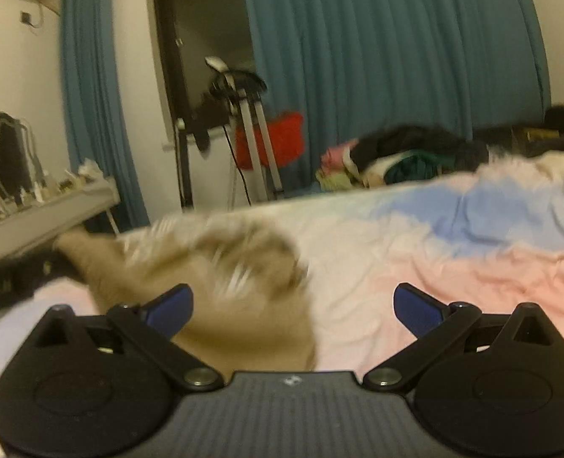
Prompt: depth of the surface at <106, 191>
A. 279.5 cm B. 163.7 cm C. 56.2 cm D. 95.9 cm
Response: B

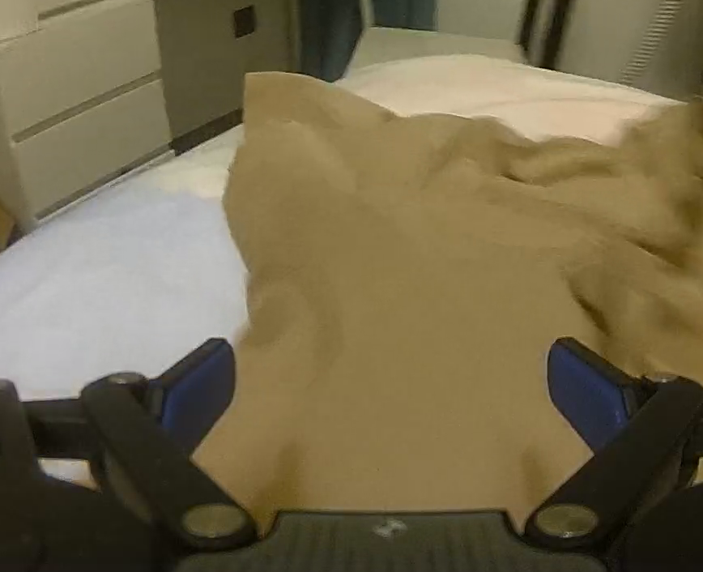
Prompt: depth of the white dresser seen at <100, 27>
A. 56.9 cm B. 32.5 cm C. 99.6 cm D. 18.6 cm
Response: C

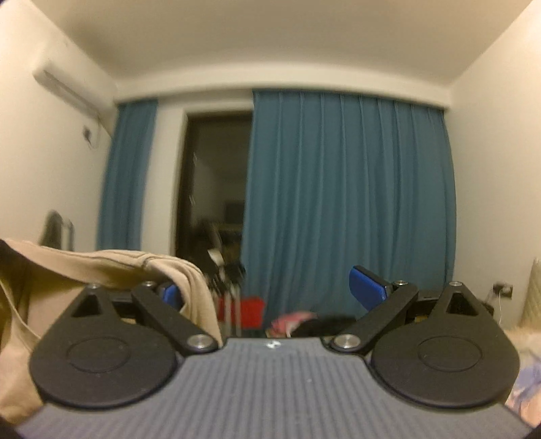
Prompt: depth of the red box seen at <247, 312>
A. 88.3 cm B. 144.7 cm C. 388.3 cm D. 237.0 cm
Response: B

